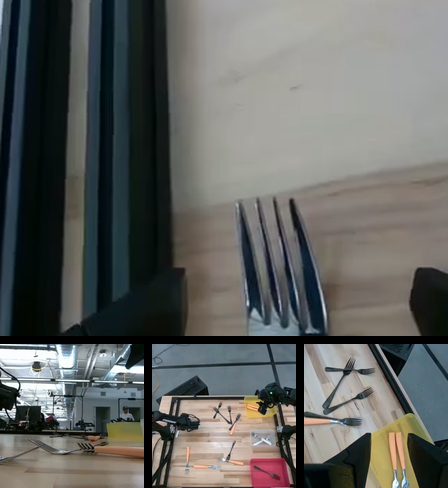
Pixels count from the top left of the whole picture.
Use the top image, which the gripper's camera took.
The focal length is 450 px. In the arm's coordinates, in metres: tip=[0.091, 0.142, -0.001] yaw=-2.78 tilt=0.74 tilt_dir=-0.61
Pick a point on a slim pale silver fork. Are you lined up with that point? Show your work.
Slim pale silver fork: pixel (277, 322)
Spot straight below the gripper: (318, 290)
Error right in the picture ≈ -0.013 m
Error up in the picture ≈ -0.008 m
Picture right, in the arm's axes = (cos(yaw), sin(yaw)) = (cos(-2.78), sin(-2.78)) = (-0.935, -0.354)
Picture up, in the arm's axes = (-sin(yaw), cos(yaw)) = (0.354, -0.935)
Move = error right × picture right + error up × picture up = -0.013 × (-0.935, -0.354) + (-0.008) × (0.354, -0.935) = (0.009, 0.012) m
Target = tip + move = (0.091, 0.142) + (0.009, 0.012) = (0.100, 0.154) m
Length of the move = √(0.009² + 0.012²) = 0.015 m
Lined up (within 0.02 m)? 0.015 < 0.02, so yes
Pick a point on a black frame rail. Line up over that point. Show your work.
Black frame rail: pixel (92, 165)
Spot straight below the gripper: (318, 290)
Error right in the picture ≈ -0.072 m
Error up in the picture ≈ 0.042 m
Picture right, in the arm's axes = (cos(yaw), sin(yaw)) = (cos(-2.78), sin(-2.78)) = (-0.935, -0.354)
Picture up, in the arm's axes = (-sin(yaw), cos(yaw)) = (0.354, -0.935)
Move = error right × picture right + error up × picture up = -0.072 × (-0.935, -0.354) + 0.042 × (0.354, -0.935) = (0.082, -0.014) m
Target = tip + move = (0.091, 0.142) + (0.082, -0.014) = (0.173, 0.128) m
Length of the move = √(0.082² + (-0.014)²) = 0.083 m
Already lined up (within 0.02 m)? 0.083 ≥ 0.02, so no
